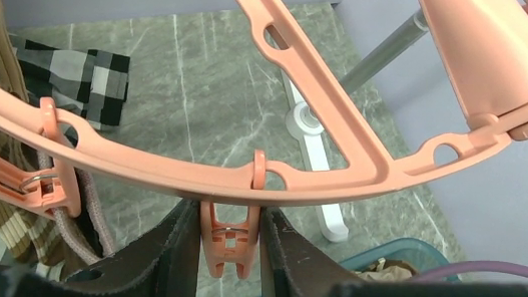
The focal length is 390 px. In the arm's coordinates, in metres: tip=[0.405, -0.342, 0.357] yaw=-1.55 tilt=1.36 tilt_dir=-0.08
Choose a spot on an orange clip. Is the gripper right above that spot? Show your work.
Orange clip: pixel (216, 234)
Where the gripper would land: (232, 205)
Offset right in the picture ~ -0.006 m
Offset up in the picture ~ -0.013 m
Picture right, in the arm's axes = (cos(yaw), sin(yaw)) = (cos(-1.55), sin(-1.55)) = (0.021, -1.000)
Picture up, in the arm's axes = (-sin(yaw), cos(yaw)) = (1.000, 0.021)
Move = offset right * picture right + offset up * picture up = -0.006 * (0.021, -1.000) + (-0.013) * (1.000, 0.021) = (-0.013, 0.006) m
Goal = tip + move = (0.405, -0.342) + (-0.013, 0.006) = (0.392, -0.336) m
Distance to move = sqrt((-0.013)**2 + 0.006**2) = 0.014 m
Lined up (within 0.02 m)? 0.014 < 0.02, so yes
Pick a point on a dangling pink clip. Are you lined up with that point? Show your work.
Dangling pink clip: pixel (41, 191)
Where the gripper would land: (232, 205)
Offset right in the picture ~ -0.067 m
Offset up in the picture ~ 0.000 m
Picture right, in the arm's axes = (cos(yaw), sin(yaw)) = (cos(-1.55), sin(-1.55)) = (0.021, -1.000)
Picture up, in the arm's axes = (-sin(yaw), cos(yaw)) = (1.000, 0.021)
Move = offset right * picture right + offset up * picture up = -0.067 * (0.021, -1.000) + 0.000 * (1.000, 0.021) = (-0.001, 0.067) m
Goal = tip + move = (0.405, -0.342) + (-0.001, 0.067) = (0.404, -0.275) m
Distance to move = sqrt((-0.001)**2 + 0.067**2) = 0.067 m
Lined up (within 0.02 m)? 0.067 >= 0.02, so no
